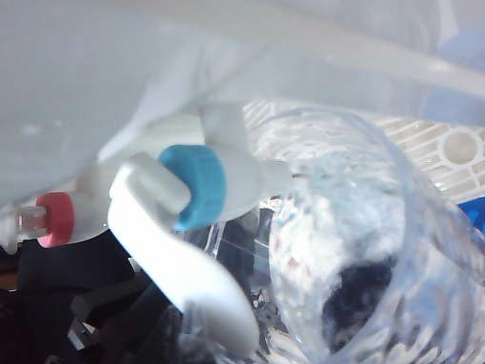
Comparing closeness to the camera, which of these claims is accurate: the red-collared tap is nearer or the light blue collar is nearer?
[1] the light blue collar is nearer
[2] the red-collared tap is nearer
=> [1]
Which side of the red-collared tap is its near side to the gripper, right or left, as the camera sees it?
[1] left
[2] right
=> [2]
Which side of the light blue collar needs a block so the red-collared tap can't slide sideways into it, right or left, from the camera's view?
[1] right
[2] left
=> [2]
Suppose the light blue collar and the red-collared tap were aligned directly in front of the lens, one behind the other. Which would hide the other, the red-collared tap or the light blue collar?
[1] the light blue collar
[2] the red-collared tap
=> [1]
